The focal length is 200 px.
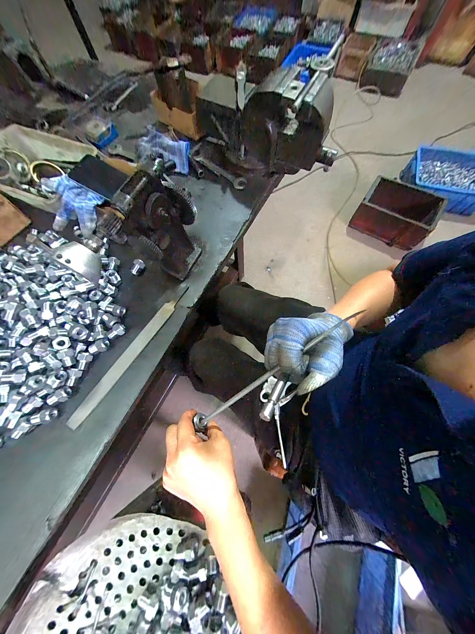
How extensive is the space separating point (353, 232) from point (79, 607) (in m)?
1.548

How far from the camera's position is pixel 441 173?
1.186 metres

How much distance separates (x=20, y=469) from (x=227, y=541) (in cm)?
34.8

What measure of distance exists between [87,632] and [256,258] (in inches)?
46.31

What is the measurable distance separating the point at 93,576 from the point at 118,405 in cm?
24.7

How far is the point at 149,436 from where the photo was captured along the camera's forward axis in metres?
0.876

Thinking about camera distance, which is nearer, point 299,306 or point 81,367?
point 81,367

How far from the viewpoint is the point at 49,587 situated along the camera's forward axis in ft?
0.924

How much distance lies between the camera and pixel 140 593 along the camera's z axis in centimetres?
30.0

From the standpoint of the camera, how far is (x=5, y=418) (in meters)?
0.317

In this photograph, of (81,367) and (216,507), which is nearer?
(216,507)

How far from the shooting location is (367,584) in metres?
0.671

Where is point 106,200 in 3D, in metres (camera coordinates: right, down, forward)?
(-0.281, -0.249, 0.432)

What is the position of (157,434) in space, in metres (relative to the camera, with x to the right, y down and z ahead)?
(-0.355, 0.521, 0.891)

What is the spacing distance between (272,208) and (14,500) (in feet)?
4.862

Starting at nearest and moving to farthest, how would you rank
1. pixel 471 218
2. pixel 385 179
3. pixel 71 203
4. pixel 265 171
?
pixel 71 203 → pixel 265 171 → pixel 385 179 → pixel 471 218

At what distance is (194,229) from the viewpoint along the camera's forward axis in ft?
1.472

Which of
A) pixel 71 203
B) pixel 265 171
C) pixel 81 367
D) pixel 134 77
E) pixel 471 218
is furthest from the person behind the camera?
pixel 471 218

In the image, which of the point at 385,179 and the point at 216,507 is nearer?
the point at 216,507

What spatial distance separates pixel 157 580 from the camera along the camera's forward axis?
30.4 centimetres

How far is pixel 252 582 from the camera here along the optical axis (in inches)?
7.52

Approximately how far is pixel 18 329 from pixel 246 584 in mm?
456

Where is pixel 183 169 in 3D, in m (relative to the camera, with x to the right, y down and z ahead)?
(-0.133, -0.364, 0.498)
